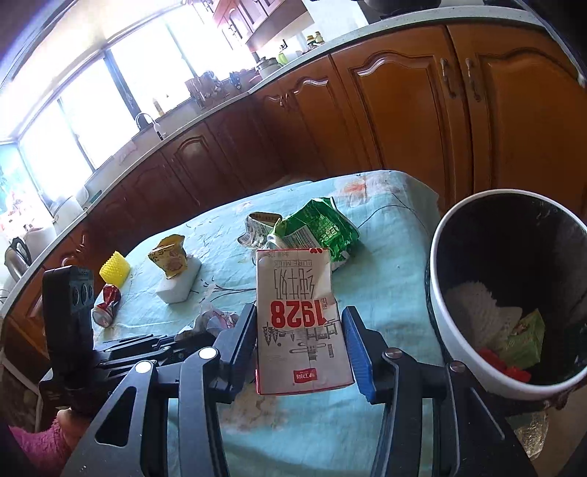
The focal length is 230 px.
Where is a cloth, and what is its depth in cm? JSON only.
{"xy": [325, 434], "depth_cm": 11.1}
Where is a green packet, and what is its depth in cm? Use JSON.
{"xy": [318, 226], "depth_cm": 22.7}
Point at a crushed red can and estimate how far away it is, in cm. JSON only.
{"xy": [110, 303], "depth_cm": 35.2}
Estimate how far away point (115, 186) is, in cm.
109.1
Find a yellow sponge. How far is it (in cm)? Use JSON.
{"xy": [115, 270], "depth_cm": 44.5}
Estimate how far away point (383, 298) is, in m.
0.169
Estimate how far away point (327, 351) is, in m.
0.105
